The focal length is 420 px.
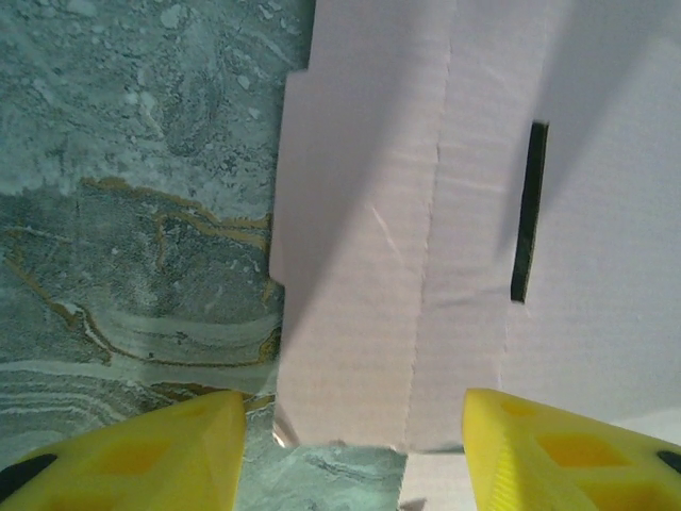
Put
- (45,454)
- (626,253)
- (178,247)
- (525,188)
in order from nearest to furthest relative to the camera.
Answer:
(45,454) → (178,247) → (525,188) → (626,253)

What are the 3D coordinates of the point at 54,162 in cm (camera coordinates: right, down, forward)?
(-5.4, -1.7, 7.6)

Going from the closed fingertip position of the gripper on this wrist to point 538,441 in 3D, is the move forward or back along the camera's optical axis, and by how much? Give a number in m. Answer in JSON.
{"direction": "back", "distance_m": 0.025}

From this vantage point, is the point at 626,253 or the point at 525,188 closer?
the point at 525,188

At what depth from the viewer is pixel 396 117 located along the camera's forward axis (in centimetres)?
11.0

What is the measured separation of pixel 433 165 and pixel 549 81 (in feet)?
0.16

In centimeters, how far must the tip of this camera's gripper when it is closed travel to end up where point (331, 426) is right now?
1.8

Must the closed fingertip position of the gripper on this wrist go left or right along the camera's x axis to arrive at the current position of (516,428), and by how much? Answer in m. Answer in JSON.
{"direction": "right", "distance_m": 0.028}

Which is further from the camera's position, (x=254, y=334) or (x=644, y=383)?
(x=644, y=383)

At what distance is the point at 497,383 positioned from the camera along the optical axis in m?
0.13

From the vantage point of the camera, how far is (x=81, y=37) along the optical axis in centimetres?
7.7

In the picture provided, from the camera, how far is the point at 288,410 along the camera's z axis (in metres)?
0.10

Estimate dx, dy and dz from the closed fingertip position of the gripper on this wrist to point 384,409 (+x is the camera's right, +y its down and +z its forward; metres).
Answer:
(0.009, 0.007, 0.022)

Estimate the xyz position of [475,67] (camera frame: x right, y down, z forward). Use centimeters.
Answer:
(3.7, -5.3, 11.7)

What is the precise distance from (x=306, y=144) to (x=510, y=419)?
73mm

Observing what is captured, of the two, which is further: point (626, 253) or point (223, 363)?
point (626, 253)

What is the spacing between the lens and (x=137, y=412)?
85mm

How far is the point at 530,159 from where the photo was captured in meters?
0.13

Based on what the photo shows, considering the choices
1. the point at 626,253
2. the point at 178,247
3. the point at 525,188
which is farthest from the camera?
the point at 626,253

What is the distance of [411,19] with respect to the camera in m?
0.11

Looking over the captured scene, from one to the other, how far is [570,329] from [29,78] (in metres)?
0.16

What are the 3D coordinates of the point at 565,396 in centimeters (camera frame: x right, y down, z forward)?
(7.4, 4.7, 14.0)

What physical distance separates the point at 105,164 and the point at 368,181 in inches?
2.33

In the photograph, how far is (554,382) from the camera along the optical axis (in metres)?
0.14

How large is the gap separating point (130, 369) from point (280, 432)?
0.04 metres

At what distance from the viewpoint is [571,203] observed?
138 mm

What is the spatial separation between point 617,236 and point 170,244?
148 mm
